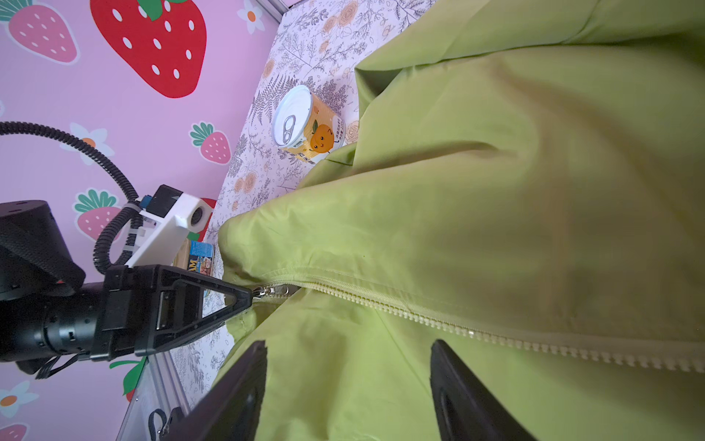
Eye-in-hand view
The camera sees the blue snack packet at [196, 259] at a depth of 45.0 centimeters.
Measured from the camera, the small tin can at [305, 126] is 27.7 centimeters away.
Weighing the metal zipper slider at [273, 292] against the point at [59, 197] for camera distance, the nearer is the metal zipper slider at [273, 292].
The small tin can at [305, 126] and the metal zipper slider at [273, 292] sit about 17.0 centimeters from each other.
